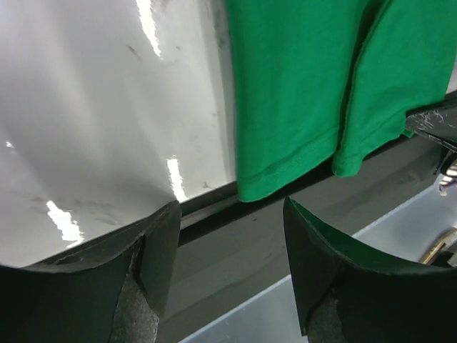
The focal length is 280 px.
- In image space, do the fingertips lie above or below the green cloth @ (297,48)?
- below
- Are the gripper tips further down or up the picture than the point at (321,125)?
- down
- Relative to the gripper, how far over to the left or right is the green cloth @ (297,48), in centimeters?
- 3.1cm to the right
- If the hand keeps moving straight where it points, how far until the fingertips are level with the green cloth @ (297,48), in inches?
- 1.7in
